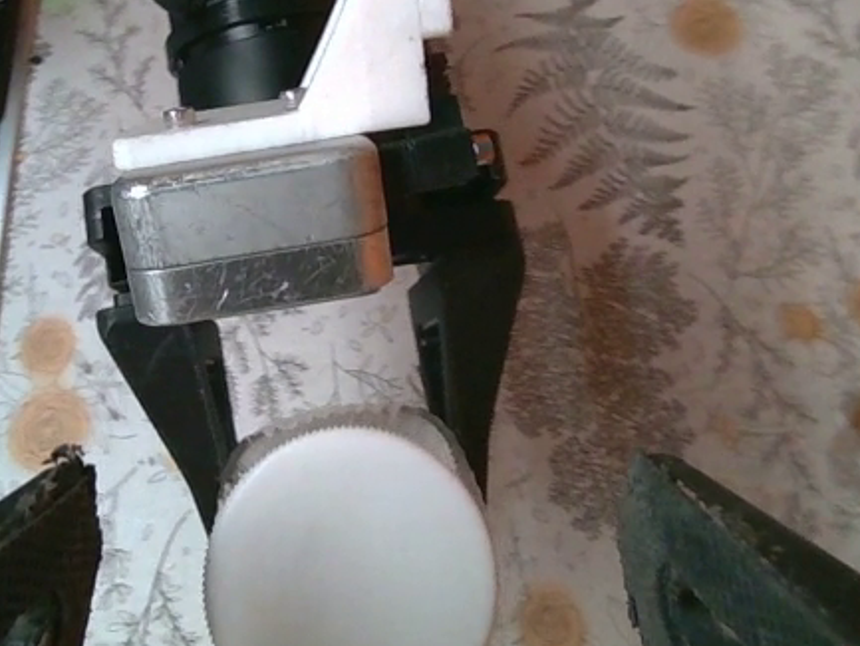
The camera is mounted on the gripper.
Q1. What is the separation between the fingertips and the white cap? In m, please. Just the number.
A1. 0.012

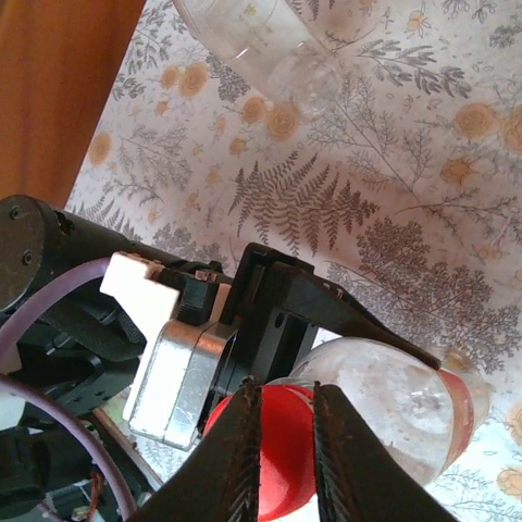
Q2. What is the separation between the fingertips and the small round red plastic cap? In m, please. Just the number.
A2. 0.016

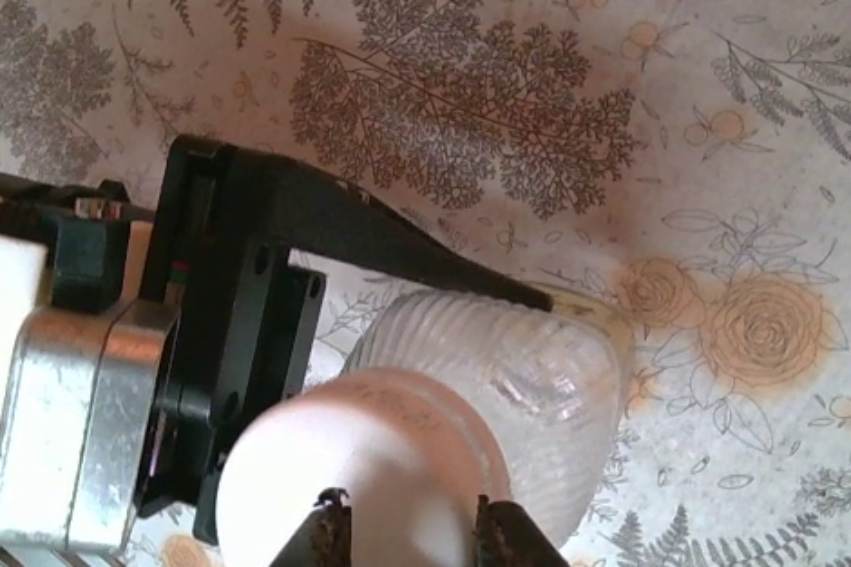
Q3. What is the separation between the fingertips and the white cap? In m, please. Just the number.
A3. 0.014

